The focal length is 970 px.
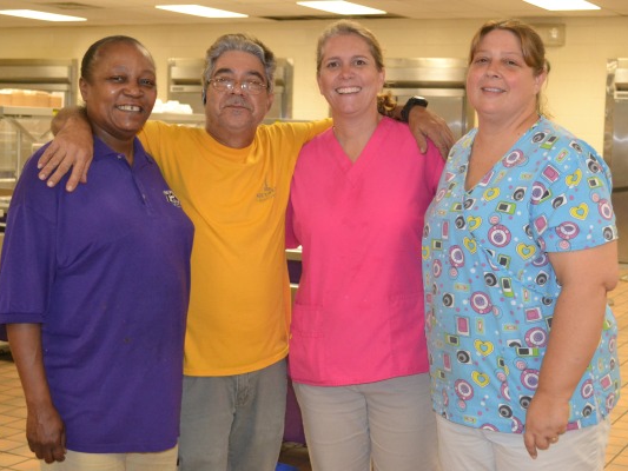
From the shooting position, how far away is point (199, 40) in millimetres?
12617

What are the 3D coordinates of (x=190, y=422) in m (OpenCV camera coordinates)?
(-0.31, 0.47, 2.41)

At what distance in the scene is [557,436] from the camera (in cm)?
197

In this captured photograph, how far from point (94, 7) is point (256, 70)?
9.09 metres

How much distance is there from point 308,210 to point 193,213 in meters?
0.30

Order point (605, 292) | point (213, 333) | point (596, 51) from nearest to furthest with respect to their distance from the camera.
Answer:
point (605, 292)
point (213, 333)
point (596, 51)

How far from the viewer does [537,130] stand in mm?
2046

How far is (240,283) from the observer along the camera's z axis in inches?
94.3

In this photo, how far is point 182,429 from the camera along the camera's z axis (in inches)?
95.6

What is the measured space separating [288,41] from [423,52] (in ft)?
5.76

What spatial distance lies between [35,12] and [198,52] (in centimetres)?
212

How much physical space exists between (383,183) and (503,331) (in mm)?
585

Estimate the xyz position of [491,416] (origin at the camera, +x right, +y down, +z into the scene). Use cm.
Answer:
(38, 38, 205)

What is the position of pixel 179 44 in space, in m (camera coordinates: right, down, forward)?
(-1.77, -2.52, 12.76)

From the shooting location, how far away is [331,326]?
2.43 metres

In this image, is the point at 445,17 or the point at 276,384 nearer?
the point at 276,384

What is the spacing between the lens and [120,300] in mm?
2045

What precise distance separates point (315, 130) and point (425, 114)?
13.5 inches

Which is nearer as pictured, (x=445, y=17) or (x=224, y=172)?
(x=224, y=172)

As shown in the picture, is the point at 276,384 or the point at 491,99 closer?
the point at 491,99

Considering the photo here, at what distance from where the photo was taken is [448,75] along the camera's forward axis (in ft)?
37.0

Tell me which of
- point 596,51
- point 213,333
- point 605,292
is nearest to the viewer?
point 605,292

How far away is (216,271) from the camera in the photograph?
7.81 ft
